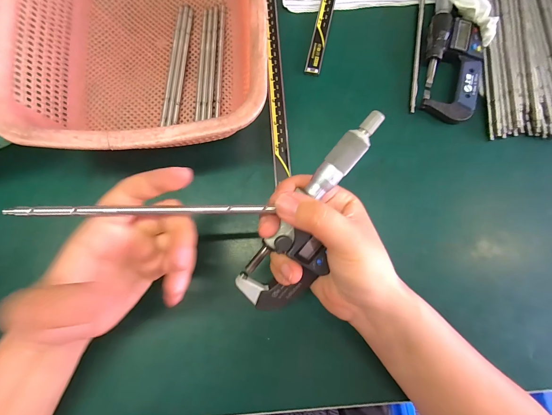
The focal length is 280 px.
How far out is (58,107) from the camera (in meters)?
0.258

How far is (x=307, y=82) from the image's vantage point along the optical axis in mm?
302

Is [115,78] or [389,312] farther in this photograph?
[115,78]

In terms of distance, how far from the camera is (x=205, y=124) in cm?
20.6

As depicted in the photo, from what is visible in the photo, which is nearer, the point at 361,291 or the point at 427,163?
the point at 361,291

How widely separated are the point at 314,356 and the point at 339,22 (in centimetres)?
35.4

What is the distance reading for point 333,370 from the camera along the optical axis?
25.9cm

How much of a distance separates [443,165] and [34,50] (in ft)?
1.324

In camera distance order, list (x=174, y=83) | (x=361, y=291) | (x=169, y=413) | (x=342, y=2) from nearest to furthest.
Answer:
1. (x=361, y=291)
2. (x=169, y=413)
3. (x=174, y=83)
4. (x=342, y=2)

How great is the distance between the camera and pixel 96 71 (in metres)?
0.281

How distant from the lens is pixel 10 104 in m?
0.207

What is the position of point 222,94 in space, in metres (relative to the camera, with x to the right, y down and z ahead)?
(-0.057, -0.118, 0.283)

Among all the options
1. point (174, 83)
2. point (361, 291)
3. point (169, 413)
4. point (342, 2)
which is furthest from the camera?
point (342, 2)

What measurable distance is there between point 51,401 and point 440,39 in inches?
18.70

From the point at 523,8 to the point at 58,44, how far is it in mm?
473

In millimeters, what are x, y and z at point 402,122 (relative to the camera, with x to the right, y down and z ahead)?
(131, -88, 293)

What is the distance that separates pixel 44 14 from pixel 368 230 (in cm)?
35.2

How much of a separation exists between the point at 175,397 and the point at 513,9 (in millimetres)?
496

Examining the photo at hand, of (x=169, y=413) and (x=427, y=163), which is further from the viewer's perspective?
(x=427, y=163)

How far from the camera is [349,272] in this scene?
0.175 meters

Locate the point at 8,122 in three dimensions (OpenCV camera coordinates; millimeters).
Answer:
(-202, -63, 197)

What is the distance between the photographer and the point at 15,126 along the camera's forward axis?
0.198 m

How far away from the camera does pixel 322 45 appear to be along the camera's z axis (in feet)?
0.989
